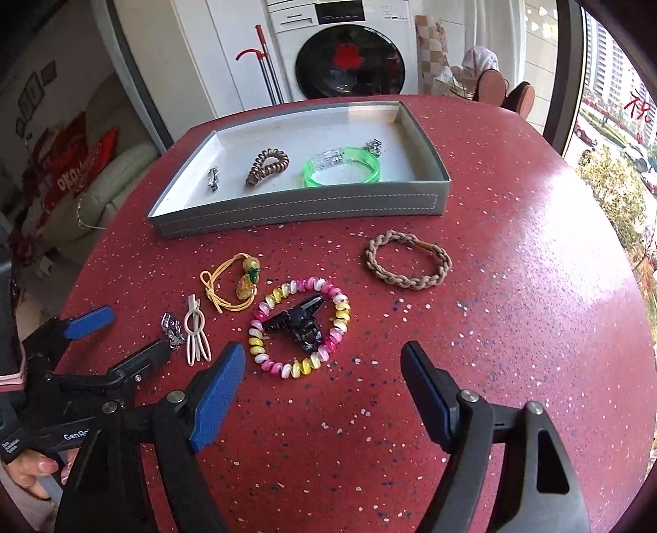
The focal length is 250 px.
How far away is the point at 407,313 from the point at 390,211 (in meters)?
0.09

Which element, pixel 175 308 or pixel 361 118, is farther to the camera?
pixel 361 118

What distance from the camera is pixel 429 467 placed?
0.10 metres

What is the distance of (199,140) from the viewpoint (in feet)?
1.35

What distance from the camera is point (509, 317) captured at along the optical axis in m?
0.14

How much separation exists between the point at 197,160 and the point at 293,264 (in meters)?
0.24

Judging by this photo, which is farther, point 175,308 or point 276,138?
point 276,138

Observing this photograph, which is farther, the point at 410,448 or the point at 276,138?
the point at 276,138

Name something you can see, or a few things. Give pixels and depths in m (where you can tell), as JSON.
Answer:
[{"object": "grey tray", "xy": [295, 207], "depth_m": 0.201}, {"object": "pink-yellow coil bracelet", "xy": [299, 328]}, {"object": "braided brown band", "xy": [408, 265]}]

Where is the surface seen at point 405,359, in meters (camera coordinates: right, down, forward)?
(0.038, 0.036, 0.105)

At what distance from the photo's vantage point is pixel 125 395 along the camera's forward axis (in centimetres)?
10.0

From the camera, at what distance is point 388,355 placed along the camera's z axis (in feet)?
0.47

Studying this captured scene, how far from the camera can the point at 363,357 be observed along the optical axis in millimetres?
146

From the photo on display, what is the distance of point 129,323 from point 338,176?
25.7 centimetres

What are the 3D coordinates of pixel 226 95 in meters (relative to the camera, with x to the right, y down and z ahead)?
(-0.437, -0.852, 0.873)

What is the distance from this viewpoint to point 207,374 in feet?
0.28

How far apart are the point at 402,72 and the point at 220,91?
814 millimetres

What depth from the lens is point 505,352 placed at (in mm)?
128
